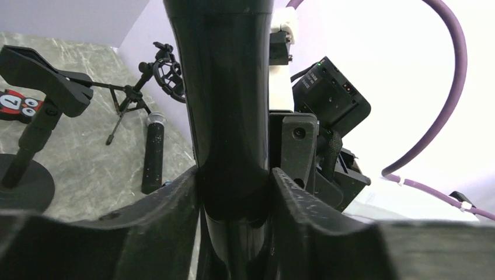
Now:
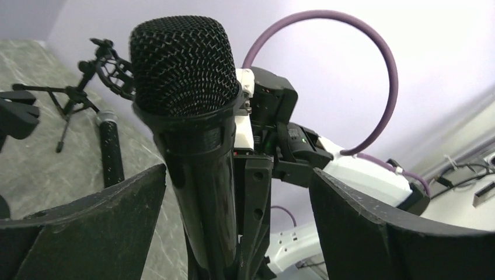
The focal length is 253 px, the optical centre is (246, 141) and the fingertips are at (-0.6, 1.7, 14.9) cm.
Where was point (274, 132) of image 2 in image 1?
[324, 138]
